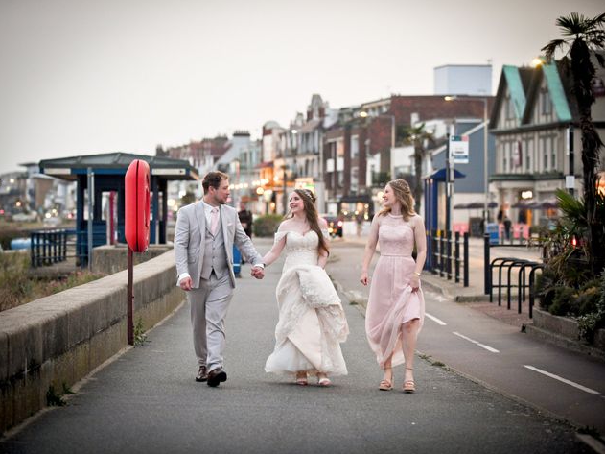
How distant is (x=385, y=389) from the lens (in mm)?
10502

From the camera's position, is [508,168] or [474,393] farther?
[508,168]

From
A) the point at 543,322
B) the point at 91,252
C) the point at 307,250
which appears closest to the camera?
the point at 307,250

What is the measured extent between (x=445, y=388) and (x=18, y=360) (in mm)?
4435

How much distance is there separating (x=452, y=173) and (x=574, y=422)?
78.7ft

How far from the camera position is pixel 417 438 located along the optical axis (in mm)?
7884

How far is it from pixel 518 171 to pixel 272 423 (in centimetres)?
6991

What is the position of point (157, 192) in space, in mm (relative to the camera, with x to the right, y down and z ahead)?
(-4316, -1029, 33157)

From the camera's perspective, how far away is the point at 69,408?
8831mm

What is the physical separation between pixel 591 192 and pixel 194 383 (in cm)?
898

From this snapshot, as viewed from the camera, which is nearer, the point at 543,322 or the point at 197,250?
the point at 197,250

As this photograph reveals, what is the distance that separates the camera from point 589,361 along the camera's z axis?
1385 centimetres

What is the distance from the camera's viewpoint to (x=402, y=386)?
11.0m

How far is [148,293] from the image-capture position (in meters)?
15.8

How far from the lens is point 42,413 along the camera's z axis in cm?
853

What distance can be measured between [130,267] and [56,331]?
401 centimetres

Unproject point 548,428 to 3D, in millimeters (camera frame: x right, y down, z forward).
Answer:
(1847, 1509, 8337)

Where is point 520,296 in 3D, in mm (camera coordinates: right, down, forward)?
(4094, 1299, 20922)

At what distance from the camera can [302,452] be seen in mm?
7264

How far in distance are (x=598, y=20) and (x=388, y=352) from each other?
10120mm

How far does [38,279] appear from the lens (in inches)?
1204

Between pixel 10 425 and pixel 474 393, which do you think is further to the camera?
pixel 474 393

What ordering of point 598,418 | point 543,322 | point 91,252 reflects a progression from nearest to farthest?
point 598,418 → point 543,322 → point 91,252
